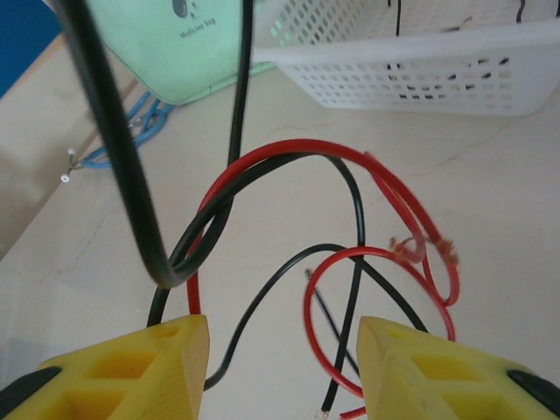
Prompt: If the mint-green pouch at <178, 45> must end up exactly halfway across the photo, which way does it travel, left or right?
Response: right

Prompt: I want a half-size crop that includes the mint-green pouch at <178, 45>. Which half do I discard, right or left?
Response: right

